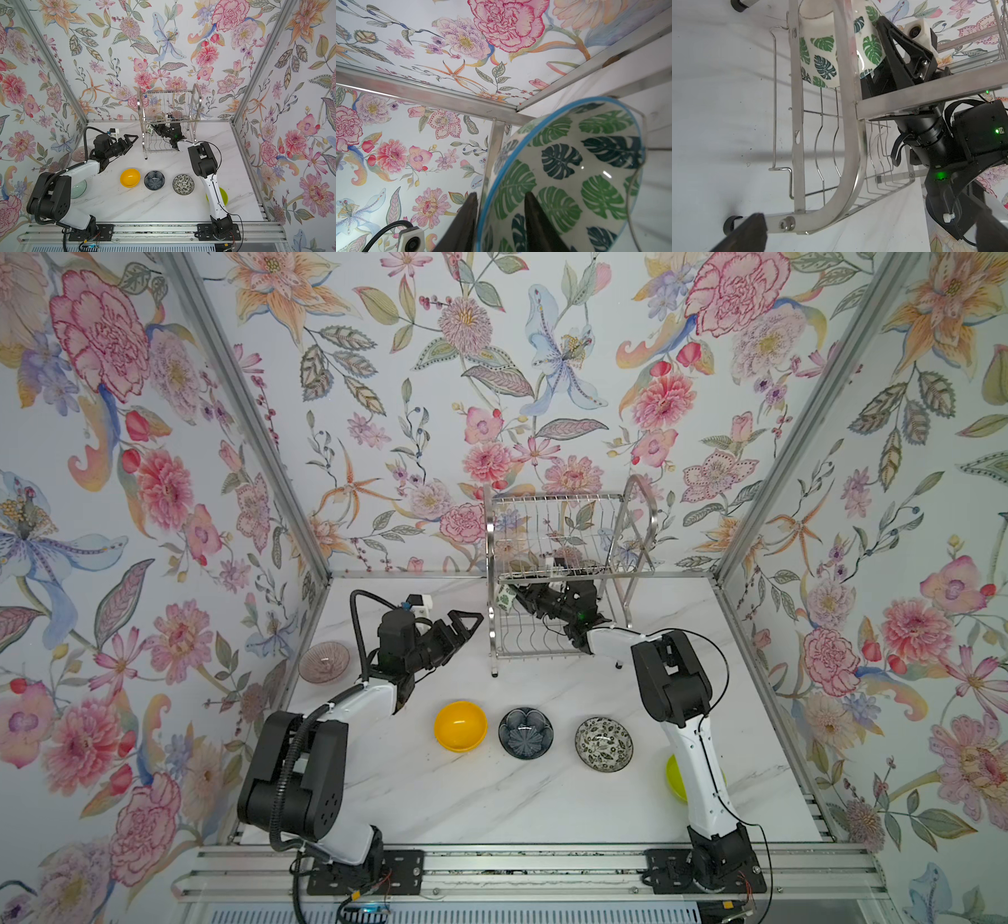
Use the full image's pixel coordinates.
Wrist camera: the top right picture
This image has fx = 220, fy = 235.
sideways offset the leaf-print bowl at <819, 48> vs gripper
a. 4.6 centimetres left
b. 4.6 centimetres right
a. 4.6 centimetres left
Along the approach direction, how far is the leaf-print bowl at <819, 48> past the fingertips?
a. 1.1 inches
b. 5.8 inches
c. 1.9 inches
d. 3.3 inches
b. 5.8 inches
